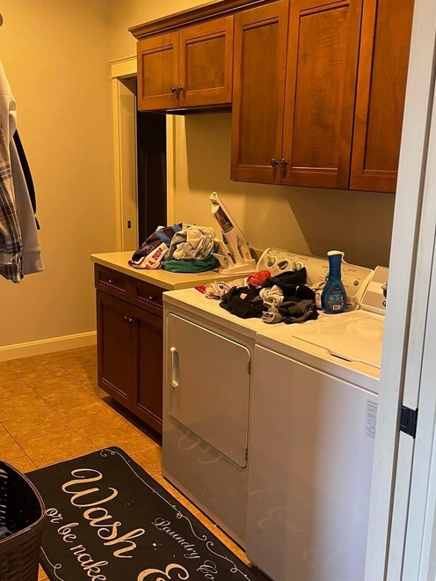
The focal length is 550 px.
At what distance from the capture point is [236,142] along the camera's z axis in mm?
2614

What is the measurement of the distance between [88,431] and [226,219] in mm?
1470

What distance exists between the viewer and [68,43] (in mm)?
4136

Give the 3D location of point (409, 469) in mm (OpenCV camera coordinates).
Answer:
(407, 381, 1163)

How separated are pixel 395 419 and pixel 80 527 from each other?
5.58ft

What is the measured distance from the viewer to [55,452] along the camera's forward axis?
9.77ft

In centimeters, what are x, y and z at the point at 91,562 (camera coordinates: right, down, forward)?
(-49, 106, 217)

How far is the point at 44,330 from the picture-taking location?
4448mm

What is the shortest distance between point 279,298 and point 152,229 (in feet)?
9.64

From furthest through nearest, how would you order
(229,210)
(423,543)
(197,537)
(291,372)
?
(229,210) > (197,537) > (291,372) > (423,543)

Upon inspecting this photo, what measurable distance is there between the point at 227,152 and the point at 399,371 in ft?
7.70

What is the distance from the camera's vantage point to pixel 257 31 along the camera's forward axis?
242cm

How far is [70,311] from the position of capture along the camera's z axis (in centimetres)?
453

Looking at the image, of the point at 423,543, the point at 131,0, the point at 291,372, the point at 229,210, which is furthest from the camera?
the point at 131,0

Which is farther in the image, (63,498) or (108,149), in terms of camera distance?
(108,149)

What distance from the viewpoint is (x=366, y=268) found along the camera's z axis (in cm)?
235

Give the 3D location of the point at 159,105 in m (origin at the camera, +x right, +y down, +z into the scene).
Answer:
(-0.33, -1.03, 3.10)

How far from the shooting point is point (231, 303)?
2255mm

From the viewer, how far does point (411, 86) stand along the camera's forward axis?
108 centimetres

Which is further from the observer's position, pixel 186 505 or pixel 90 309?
pixel 90 309

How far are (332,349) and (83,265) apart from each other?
3.13 meters

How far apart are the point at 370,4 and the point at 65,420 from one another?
2.71 m

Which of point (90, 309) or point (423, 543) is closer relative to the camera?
point (423, 543)
